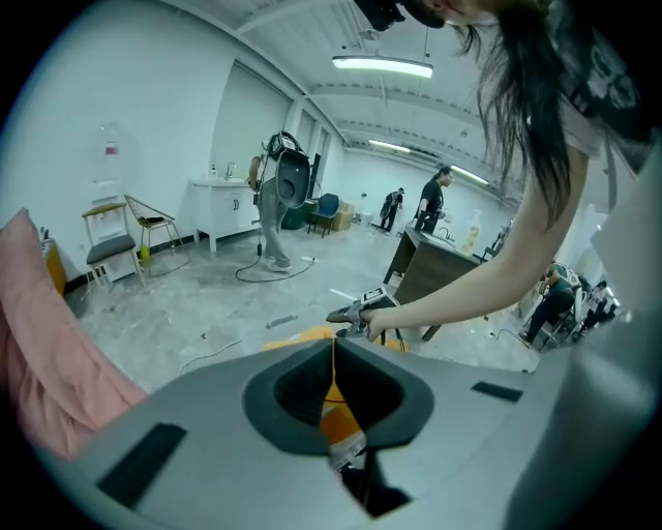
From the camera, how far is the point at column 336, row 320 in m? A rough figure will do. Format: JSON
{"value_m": 0.4}
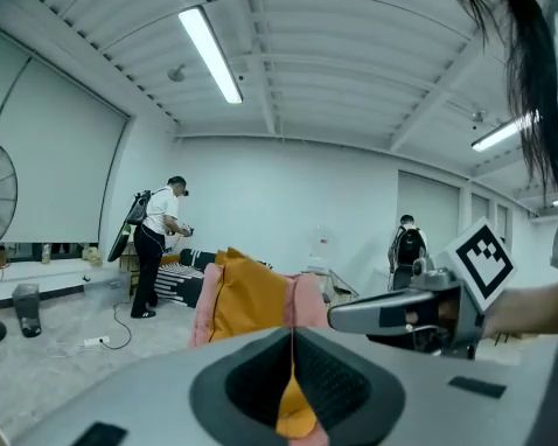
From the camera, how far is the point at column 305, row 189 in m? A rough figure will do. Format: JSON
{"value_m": 2.6}
